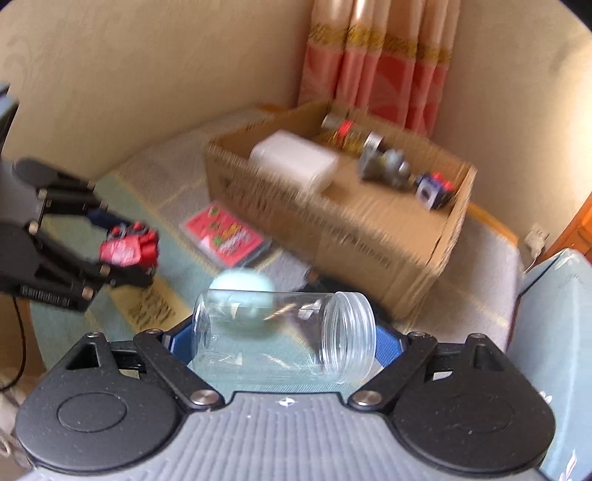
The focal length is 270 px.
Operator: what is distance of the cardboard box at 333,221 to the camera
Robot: 20.8 cm
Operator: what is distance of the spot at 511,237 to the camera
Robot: 33.0 cm
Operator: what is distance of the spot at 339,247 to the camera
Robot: 22.0 cm
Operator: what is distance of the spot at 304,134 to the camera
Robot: 38.9 cm
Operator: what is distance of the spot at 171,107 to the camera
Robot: 38.0 cm
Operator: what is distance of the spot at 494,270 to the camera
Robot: 28.5 cm
